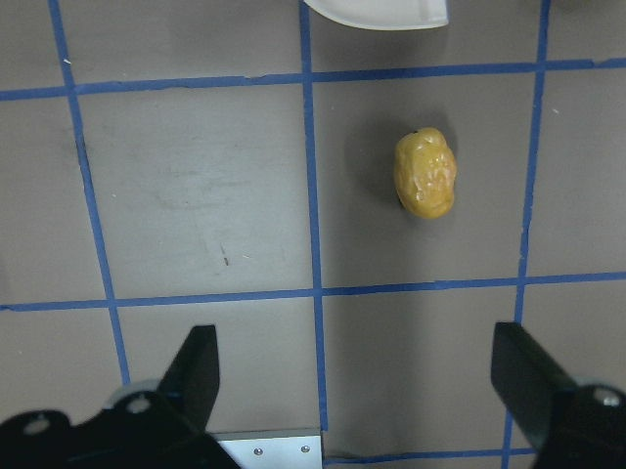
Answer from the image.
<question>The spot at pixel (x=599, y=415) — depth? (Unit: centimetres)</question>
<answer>9.4</answer>
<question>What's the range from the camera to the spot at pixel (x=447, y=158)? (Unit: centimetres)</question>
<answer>42.5</answer>
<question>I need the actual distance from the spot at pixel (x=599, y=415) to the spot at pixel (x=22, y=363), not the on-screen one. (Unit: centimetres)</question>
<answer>58.9</answer>
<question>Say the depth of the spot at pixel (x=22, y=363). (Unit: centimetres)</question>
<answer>51.6</answer>
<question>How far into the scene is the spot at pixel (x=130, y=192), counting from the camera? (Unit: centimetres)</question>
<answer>48.3</answer>
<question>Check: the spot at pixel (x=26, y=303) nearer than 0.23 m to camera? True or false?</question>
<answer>False.</answer>
